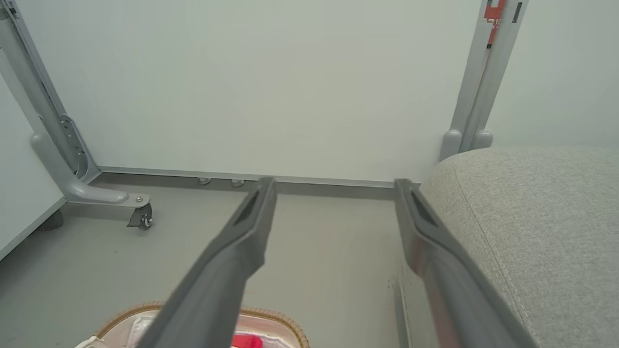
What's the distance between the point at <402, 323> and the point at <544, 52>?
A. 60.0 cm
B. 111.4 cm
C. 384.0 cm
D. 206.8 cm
A
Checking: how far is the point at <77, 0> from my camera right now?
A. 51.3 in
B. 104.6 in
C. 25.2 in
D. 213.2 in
C
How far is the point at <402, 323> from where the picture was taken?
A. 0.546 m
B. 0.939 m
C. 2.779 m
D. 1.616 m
A
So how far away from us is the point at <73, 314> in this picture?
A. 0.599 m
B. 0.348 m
A
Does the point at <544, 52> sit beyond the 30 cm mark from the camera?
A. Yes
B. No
A
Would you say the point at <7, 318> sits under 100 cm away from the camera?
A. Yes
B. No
A
